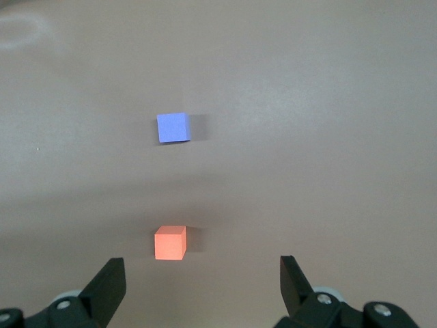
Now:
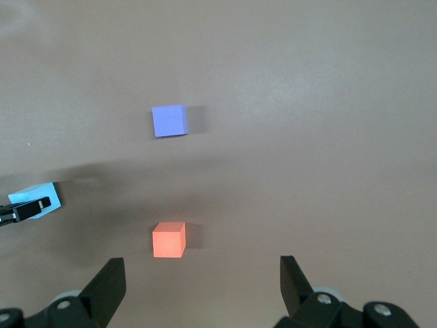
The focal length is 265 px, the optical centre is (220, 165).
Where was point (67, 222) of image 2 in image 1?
[72, 225]
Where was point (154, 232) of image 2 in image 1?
[156, 235]
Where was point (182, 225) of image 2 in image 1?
[183, 228]
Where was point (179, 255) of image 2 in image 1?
[180, 258]
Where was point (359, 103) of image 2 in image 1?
[351, 113]
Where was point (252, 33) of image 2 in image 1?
[252, 48]
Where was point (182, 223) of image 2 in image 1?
[183, 227]
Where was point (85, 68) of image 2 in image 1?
[94, 78]
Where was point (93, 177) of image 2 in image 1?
[99, 181]
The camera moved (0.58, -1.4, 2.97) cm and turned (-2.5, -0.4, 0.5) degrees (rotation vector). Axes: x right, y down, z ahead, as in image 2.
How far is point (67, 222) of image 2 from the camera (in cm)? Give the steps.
Match in image 1: (72, 225)
Lens distortion: small
Corrected for the turn = (72, 225) rotated by (2.5, 0.4, -0.5) degrees = (76, 214)
Parallax in x = 76 − 67 = 9 px, too small to triangulate
Depth ≈ 64.5 cm
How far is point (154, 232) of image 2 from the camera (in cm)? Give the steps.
Match in image 1: (156, 235)
Lens distortion: small
Corrected for the turn = (156, 235) rotated by (2.5, 0.4, -0.5) degrees = (159, 223)
Parallax in y = 223 − 232 = -9 px, too small to triangulate
Depth ≈ 57.6 cm
